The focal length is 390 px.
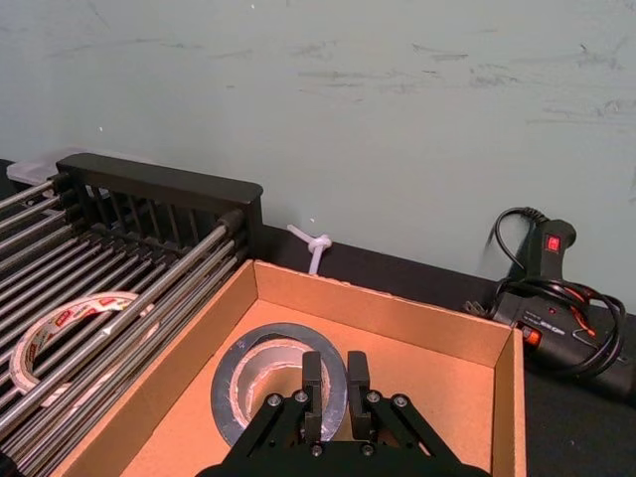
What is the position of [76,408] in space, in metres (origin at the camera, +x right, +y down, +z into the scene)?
(-0.120, 0.081, 0.190)

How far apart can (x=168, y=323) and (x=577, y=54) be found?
31.2cm

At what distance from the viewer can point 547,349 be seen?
9.79 inches

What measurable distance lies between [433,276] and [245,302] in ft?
0.55

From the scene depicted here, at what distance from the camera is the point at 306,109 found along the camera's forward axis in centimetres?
34.8

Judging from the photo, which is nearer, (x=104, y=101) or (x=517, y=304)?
(x=517, y=304)

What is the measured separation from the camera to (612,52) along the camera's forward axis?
0.24 m

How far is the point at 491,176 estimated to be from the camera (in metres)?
0.31

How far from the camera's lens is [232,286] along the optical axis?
0.28 meters

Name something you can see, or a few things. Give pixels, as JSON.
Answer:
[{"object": "white knotted cord", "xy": [310, 247]}, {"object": "silver tape", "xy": [260, 382]}]

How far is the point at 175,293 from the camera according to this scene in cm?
24.5

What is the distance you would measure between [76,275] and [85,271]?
0.043ft

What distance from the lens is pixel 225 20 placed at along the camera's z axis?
0.34 m

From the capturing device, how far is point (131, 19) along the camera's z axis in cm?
38.0

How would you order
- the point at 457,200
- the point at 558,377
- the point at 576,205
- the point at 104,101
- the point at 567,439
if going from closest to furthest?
the point at 567,439, the point at 558,377, the point at 576,205, the point at 457,200, the point at 104,101

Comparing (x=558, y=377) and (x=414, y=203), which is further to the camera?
(x=414, y=203)

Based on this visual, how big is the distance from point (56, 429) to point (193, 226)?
0.599 feet

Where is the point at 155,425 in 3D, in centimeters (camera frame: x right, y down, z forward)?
(-9.9, 10.9, 23.3)
